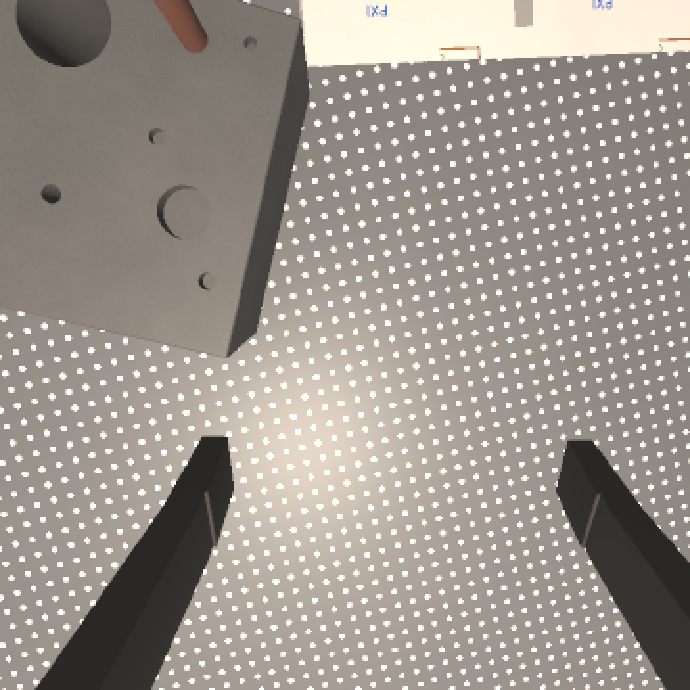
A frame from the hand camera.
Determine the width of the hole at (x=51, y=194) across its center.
about 0.6 centimetres
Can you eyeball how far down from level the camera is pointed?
about 82 deg
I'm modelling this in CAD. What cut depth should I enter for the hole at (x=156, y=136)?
about 0.4 centimetres
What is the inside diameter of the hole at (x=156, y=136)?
about 0.5 centimetres
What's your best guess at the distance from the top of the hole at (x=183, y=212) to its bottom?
about 0.8 centimetres
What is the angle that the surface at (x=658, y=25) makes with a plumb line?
about 90 deg
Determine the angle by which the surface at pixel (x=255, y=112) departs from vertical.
about 90 deg
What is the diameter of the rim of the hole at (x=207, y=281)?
about 0.6 centimetres
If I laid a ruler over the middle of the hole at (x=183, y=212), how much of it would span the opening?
about 1.8 centimetres
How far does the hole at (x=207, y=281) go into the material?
about 0.7 centimetres
